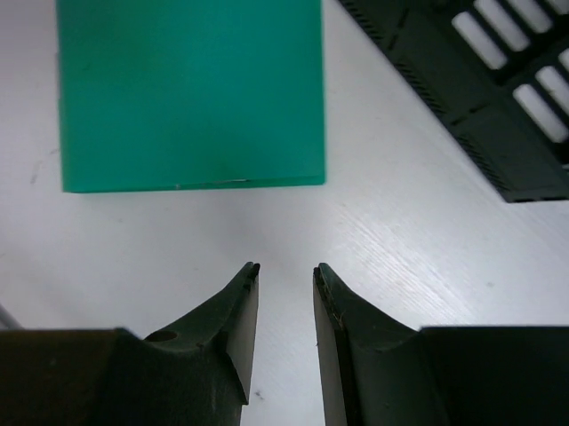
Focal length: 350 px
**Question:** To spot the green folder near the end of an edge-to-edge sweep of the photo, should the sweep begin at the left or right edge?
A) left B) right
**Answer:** B)

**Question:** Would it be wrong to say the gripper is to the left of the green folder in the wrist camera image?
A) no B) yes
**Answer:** B)

